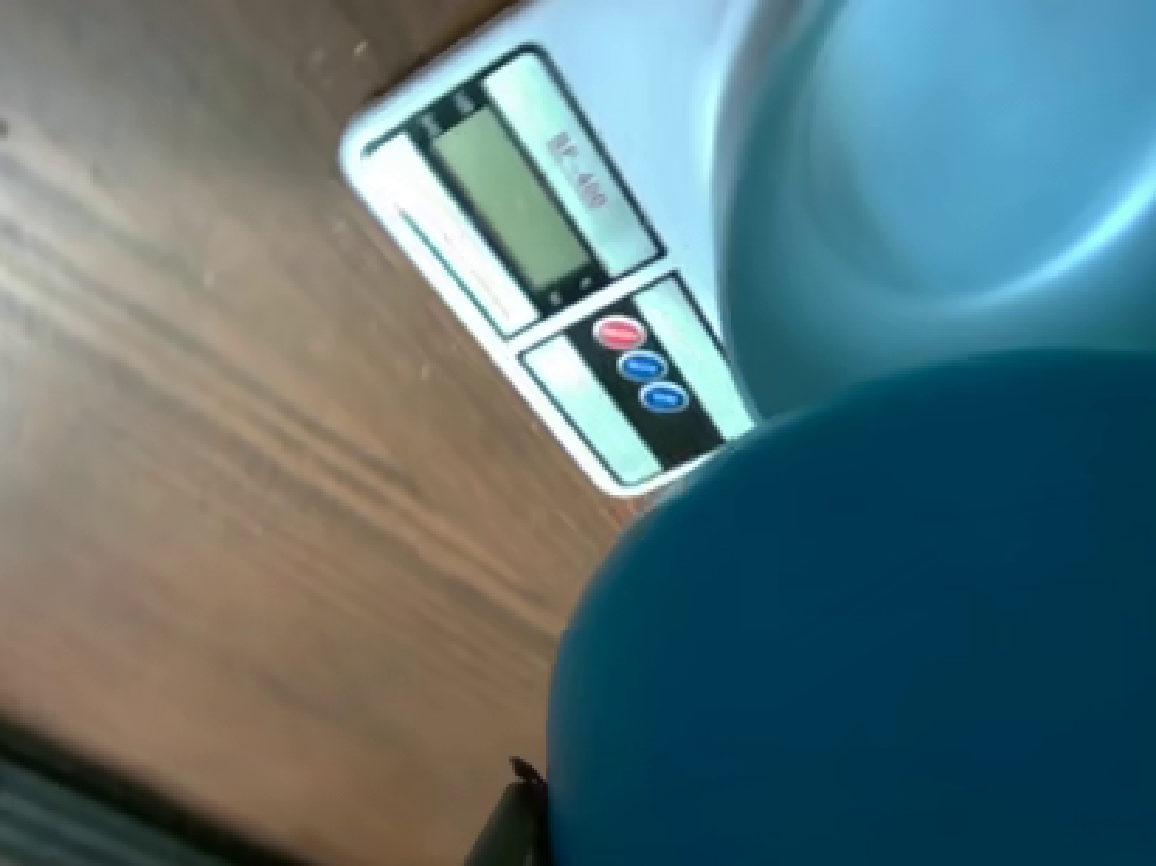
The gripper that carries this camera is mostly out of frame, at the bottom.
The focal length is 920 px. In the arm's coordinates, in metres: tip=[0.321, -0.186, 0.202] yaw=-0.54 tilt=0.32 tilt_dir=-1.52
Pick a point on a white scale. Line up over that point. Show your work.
White scale: at (532, 158)
Spot straight below the gripper: (469, 157)
Error right in the image ≈ 0.017 m
Error up in the image ≈ -0.001 m
Image right, in the arm's axes = (cos(yaw), sin(yaw)) = (cos(-0.54), sin(-0.54)) = (0.858, -0.514)
Image up, in the arm's axes = (-sin(yaw), cos(yaw)) = (0.514, 0.858)
Move = error right · image right + error up · image up = 0.017 · (0.858, -0.514) + (-0.001) · (0.514, 0.858) = (0.014, -0.010) m
Target = tip + move = (0.321, -0.186) + (0.014, -0.010) = (0.335, -0.196) m
Distance to move = √(0.014² + (-0.010)²) = 0.017 m
Lined up before the move (within 0.02 m)? 0.017 < 0.02, so yes
